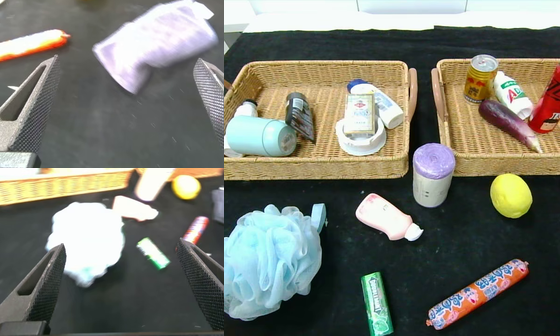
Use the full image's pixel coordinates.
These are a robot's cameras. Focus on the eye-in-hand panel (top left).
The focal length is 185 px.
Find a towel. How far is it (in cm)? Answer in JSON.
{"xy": [160, 40], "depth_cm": 25.6}
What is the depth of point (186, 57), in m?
0.273
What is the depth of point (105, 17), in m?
0.325
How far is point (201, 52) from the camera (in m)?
0.279
